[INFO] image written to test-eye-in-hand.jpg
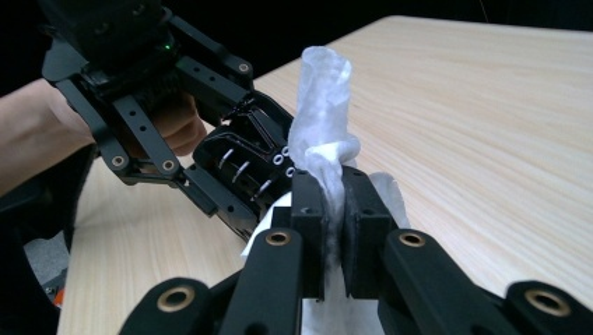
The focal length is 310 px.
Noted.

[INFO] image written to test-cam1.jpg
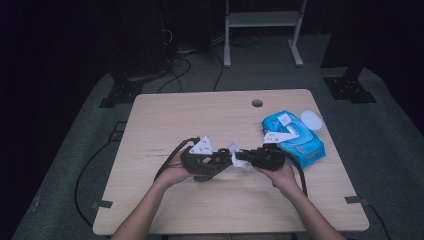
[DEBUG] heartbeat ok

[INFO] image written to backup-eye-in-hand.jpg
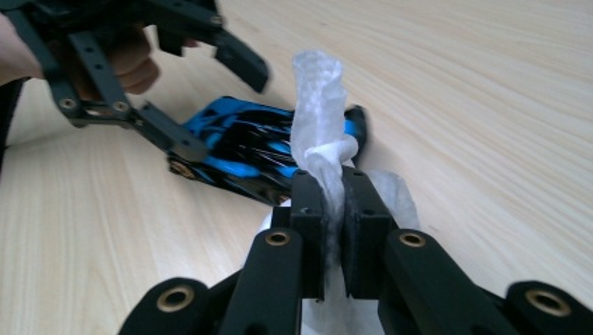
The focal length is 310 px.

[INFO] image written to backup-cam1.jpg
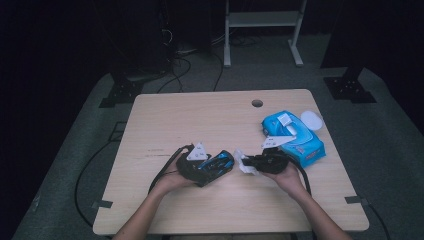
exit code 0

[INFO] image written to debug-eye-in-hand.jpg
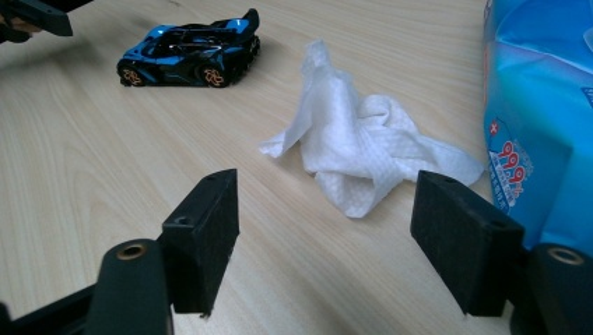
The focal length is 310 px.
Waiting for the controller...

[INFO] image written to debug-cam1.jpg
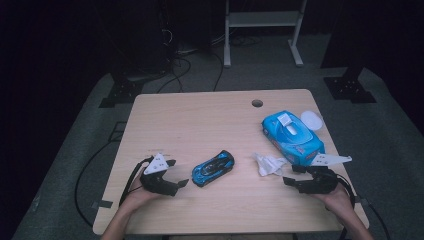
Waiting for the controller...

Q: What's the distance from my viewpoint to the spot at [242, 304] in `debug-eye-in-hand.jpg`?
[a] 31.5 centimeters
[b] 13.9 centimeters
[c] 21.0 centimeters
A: b
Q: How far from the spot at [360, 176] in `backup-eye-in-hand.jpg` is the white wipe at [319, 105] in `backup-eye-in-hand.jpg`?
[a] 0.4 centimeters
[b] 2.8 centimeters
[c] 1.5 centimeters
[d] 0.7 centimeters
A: b
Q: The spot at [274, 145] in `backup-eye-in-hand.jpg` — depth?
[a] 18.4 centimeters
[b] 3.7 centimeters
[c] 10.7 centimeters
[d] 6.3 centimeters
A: a
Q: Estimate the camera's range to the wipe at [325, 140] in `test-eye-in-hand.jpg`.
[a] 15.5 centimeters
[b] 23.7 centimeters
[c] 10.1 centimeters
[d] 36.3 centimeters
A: c
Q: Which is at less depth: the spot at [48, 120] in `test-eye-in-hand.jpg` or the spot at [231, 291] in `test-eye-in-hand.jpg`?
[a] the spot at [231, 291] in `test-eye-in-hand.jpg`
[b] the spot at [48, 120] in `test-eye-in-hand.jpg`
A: a
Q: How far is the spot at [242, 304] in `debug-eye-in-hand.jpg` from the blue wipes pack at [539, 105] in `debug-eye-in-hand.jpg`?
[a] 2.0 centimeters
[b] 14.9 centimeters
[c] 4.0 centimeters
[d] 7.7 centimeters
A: b
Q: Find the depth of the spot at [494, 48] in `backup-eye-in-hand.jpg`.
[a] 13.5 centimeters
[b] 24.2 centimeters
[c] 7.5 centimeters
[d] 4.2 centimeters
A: b
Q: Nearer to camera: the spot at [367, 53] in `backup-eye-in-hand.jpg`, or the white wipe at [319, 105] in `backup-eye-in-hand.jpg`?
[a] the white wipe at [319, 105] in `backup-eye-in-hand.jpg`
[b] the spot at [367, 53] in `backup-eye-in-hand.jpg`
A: a
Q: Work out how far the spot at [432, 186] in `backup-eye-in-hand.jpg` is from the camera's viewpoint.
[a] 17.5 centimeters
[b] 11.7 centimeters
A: a
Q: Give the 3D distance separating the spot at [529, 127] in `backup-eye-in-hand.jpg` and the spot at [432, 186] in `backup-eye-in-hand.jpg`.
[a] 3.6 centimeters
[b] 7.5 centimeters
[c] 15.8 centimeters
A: b
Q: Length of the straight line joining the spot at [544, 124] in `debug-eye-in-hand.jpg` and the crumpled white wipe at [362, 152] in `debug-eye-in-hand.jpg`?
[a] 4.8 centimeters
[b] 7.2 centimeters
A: b
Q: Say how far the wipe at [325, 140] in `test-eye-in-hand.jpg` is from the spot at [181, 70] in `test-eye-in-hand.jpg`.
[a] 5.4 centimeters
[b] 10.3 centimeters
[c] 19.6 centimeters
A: b
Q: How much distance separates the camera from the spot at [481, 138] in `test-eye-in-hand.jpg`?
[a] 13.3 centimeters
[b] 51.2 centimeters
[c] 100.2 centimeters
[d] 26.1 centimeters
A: d
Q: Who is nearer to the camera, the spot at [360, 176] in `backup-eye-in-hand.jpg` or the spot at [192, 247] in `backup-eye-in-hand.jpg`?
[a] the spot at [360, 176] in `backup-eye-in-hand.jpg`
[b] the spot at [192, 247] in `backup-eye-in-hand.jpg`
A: a
